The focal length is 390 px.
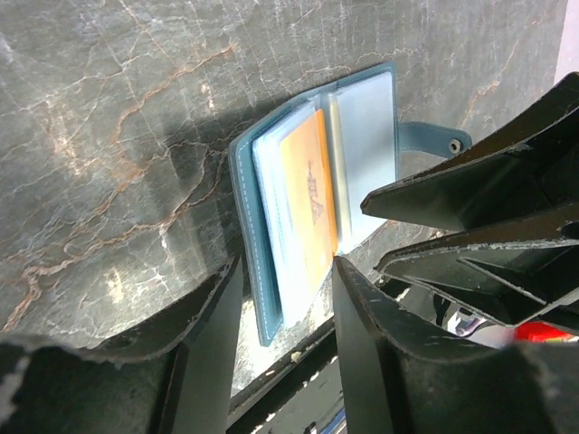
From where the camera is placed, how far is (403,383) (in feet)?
0.178

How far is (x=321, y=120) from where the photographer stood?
0.196 metres

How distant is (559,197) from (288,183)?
0.137 m

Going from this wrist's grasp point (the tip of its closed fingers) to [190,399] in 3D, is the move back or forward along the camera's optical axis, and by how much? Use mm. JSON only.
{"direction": "back", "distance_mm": 82}

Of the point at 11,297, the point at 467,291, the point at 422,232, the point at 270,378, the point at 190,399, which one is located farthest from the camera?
the point at 422,232

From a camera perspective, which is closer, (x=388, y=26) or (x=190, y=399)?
(x=190, y=399)

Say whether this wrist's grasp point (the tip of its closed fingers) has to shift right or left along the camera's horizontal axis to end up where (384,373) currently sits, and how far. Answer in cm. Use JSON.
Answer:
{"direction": "right", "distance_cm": 1.7}

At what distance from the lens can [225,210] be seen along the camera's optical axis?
0.589 ft

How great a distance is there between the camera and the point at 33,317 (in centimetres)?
13.1

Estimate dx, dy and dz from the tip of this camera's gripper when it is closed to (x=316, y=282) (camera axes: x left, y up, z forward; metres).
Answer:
(-0.015, -0.016, 0.058)

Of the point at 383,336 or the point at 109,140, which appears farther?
the point at 109,140

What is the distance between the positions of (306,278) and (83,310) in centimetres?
9.9

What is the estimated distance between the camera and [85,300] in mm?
142

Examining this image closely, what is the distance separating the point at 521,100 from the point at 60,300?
1.674 feet

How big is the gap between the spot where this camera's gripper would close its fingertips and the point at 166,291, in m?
0.056

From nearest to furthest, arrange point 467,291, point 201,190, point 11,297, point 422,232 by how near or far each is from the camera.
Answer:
point 11,297
point 201,190
point 467,291
point 422,232

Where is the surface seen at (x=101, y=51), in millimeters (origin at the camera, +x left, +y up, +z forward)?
(62, 54, 128)

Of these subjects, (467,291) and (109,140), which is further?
(467,291)

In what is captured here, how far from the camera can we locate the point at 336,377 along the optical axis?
0.940 ft

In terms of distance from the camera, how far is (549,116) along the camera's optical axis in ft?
0.611

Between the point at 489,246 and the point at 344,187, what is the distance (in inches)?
3.25

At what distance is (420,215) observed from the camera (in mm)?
219

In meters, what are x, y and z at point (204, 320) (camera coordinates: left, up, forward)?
(0.019, -0.023, 0.087)

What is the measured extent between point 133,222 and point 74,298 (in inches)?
1.32

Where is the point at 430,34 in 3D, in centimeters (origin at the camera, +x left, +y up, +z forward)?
(-9.9, 12.9, 27.5)

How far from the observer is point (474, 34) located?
0.327 metres

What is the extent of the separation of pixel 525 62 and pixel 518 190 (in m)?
0.315
